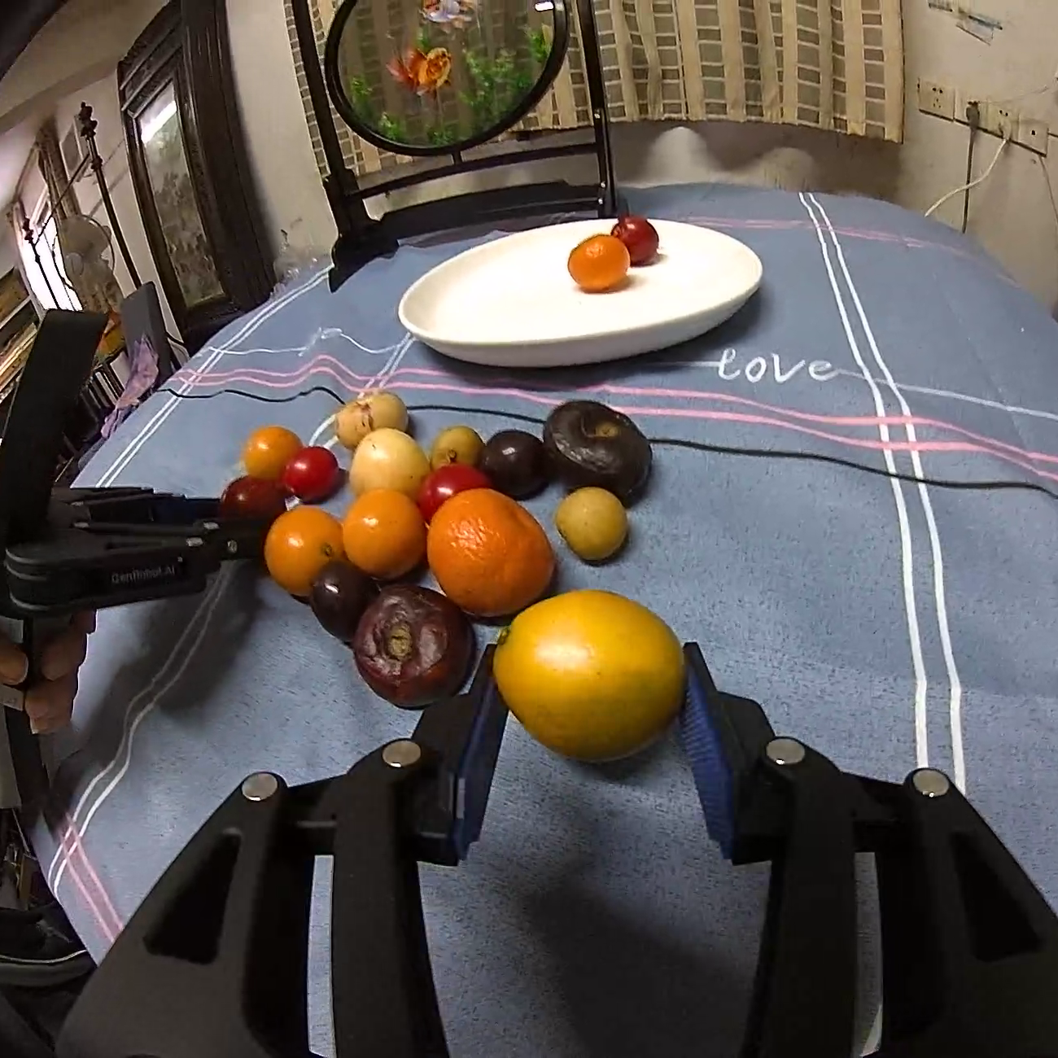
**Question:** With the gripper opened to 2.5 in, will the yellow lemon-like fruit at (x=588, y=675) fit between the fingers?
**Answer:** yes

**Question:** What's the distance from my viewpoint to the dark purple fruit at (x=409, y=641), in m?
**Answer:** 0.151 m

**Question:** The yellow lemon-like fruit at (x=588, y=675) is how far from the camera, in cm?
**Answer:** 9.5 cm

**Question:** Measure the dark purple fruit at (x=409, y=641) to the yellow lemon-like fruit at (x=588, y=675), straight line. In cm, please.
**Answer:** 8.1 cm

